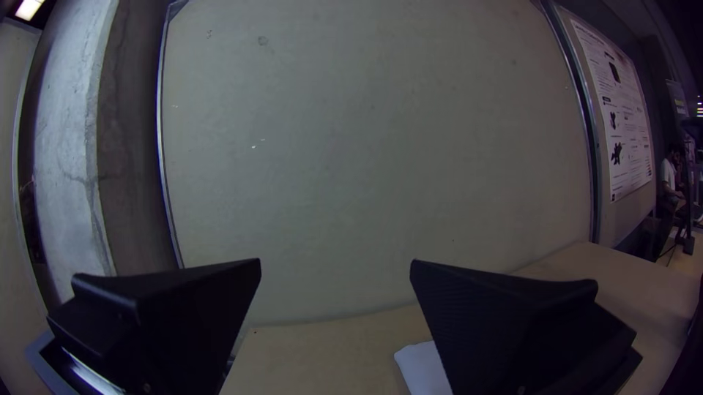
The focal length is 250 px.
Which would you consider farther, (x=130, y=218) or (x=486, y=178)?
(x=486, y=178)

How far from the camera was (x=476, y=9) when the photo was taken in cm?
56.0

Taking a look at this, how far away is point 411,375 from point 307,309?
14.15 inches

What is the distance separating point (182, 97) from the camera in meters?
0.551

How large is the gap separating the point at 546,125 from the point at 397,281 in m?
0.717

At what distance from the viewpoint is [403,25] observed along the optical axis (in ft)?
1.850

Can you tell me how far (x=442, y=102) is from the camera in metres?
0.588

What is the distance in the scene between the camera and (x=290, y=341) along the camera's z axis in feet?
1.692

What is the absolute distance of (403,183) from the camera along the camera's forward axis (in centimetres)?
60.3

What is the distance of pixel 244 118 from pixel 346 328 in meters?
0.563

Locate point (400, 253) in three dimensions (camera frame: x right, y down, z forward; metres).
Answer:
(0.165, 0.134, 0.618)

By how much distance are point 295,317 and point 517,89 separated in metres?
0.952

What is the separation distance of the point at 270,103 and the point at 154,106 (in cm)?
35.1

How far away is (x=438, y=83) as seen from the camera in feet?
1.913

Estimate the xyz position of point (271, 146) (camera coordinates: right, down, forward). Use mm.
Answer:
(-153, -129, 580)

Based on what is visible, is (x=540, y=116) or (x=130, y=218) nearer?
(x=130, y=218)

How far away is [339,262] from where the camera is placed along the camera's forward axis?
0.615m

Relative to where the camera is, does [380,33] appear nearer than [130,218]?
No

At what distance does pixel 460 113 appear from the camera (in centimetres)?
59.2

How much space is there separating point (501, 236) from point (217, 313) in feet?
2.524

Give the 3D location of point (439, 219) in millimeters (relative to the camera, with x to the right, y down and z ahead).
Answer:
(267, 47, 614)
